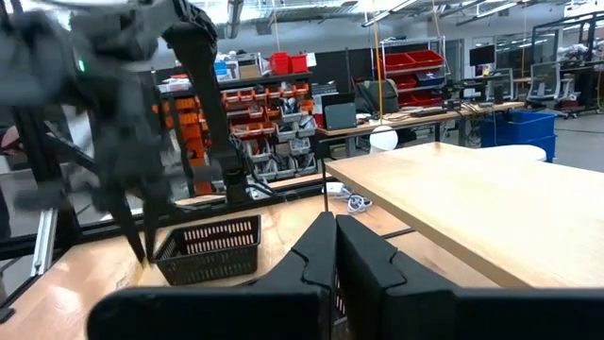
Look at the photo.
[request] What is the distance that the fingertips are from the black basket at x=195, y=260? I need it in inches. Reply in plain English.
[reply] Distance from the fingertips to the black basket at x=195, y=260: 14.9 inches.
